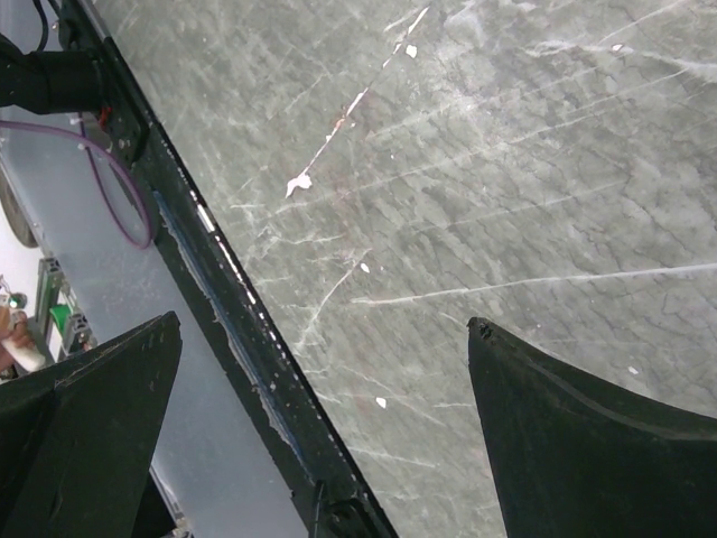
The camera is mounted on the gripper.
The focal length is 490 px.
1. Which is nearer in depth, pixel column 178, row 256 or pixel column 241, row 237?
[A] pixel column 178, row 256
[B] pixel column 241, row 237
B
2. Which is nearer in depth, pixel column 454, row 93 or pixel column 588, row 147?
[A] pixel column 588, row 147
[B] pixel column 454, row 93
A
3. Which is nearer in depth, pixel column 16, row 183 or pixel column 441, row 154?
[A] pixel column 441, row 154
[B] pixel column 16, row 183
A
4. Checking: how far is pixel column 390, row 365 from my camera right now?
[A] 35 cm
[B] 11 cm
[C] 20 cm
A
5. So how far is pixel column 588, row 147 from pixel column 441, row 154?
[A] 2 cm
[B] 14 cm
[C] 4 cm
[D] 8 cm
D
